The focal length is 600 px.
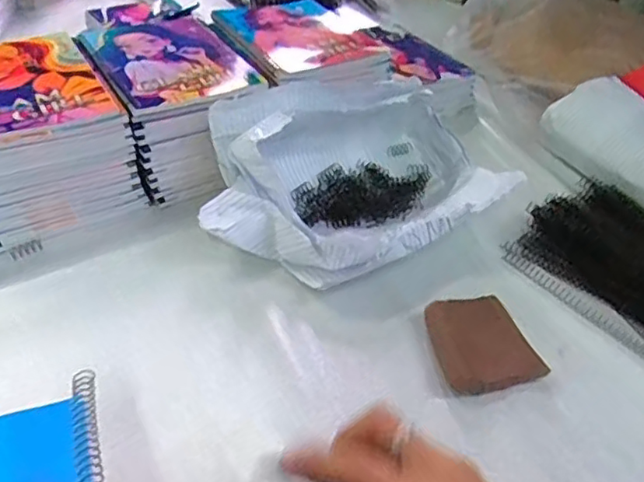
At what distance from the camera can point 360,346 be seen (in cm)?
53.2

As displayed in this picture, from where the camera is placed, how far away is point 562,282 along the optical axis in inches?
23.78

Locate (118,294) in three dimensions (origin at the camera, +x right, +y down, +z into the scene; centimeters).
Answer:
(-18.8, 4.9, 55.9)

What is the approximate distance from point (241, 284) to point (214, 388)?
121 millimetres

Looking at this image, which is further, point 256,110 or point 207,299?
point 256,110

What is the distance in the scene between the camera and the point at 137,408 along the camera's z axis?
46.8cm

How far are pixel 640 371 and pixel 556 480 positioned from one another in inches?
5.68

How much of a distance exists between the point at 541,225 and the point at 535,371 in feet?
0.626

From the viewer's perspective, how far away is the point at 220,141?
0.639m

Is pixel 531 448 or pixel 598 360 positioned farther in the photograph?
pixel 598 360

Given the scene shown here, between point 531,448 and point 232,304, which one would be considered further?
point 232,304

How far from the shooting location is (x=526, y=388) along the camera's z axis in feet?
1.640

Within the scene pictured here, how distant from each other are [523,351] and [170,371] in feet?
0.985

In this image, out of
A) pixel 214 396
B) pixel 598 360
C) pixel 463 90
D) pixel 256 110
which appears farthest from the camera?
pixel 463 90

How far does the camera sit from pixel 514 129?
2.740 feet

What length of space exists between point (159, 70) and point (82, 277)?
23.8cm

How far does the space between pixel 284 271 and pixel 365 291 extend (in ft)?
0.266

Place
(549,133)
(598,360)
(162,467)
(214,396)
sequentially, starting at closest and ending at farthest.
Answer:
(162,467) < (214,396) < (598,360) < (549,133)

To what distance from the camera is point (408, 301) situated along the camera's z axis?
58.2 cm

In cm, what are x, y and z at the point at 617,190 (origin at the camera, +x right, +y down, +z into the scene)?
(34.2, -5.9, 69.9)

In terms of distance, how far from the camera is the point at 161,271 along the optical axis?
1.913ft

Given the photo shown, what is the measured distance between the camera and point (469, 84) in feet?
2.842

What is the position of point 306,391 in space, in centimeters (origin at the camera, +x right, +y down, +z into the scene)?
(-1.2, 12.2, 49.1)
